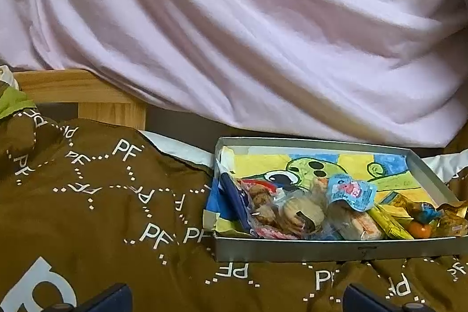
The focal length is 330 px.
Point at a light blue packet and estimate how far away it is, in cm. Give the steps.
Pixel: (351, 193)
Opposite edges: (327, 186), (374, 199)
Span in pixels = √((374 - 327)² + (199 - 186)²) = 49 px
Real span ≈ 6.1 cm
Depth = focal length × real span / span in pixels = 330 × 6.1 / 49 = 41.1 cm
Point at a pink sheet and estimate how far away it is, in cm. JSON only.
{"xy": [213, 8], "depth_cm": 41.7}
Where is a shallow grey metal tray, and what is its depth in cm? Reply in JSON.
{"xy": [342, 250], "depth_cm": 34.1}
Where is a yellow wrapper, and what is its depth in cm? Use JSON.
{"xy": [392, 224], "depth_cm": 34.8}
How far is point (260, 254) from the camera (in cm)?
34.0
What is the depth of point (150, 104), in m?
0.508
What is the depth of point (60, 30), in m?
0.437
